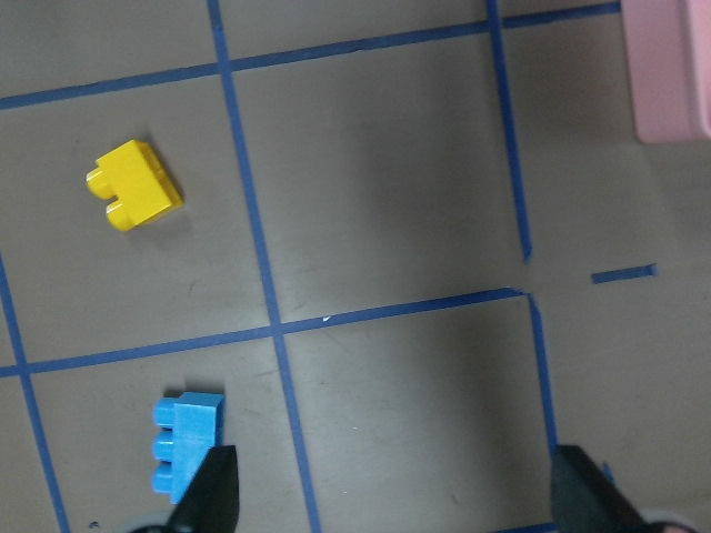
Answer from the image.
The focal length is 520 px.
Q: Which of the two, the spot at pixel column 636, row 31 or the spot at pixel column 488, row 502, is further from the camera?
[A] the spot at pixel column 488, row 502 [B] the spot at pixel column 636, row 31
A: A
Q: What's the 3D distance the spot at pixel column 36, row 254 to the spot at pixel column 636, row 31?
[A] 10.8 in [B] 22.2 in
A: B
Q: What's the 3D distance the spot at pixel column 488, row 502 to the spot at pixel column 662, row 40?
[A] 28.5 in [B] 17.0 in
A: B
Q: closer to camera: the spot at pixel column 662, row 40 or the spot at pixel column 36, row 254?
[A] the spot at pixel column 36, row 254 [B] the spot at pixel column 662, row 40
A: B
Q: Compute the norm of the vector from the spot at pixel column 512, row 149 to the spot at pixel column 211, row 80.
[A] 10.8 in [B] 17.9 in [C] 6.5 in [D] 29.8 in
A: A
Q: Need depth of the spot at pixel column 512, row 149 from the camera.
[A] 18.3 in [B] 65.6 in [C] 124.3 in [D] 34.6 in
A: A
